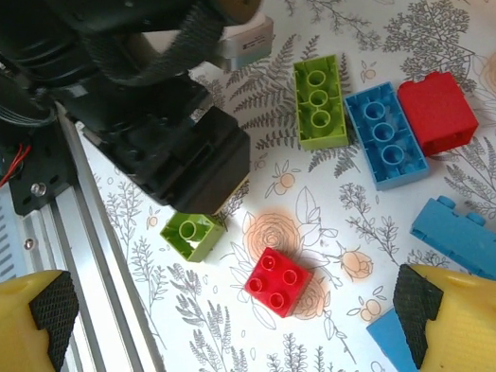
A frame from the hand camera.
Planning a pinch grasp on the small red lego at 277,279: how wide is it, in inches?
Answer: Around 1.3in, I'd say.
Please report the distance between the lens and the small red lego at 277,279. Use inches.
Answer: Its depth is about 9.1in.
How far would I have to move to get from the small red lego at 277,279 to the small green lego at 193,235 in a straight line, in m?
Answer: About 0.065m apart.
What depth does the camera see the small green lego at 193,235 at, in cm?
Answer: About 25.7cm.
